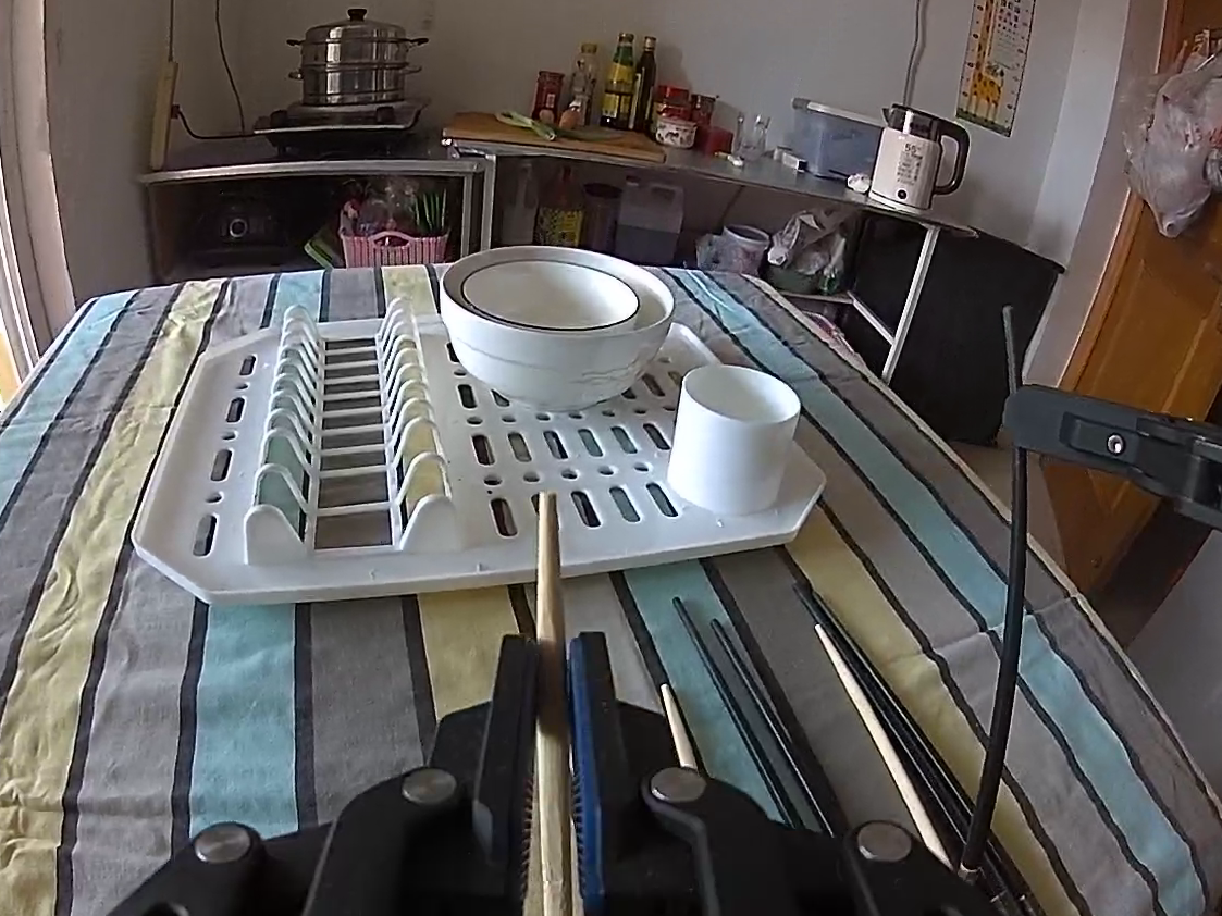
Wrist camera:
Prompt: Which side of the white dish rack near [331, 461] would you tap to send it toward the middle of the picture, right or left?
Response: left

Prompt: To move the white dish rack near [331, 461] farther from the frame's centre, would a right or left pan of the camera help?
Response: right

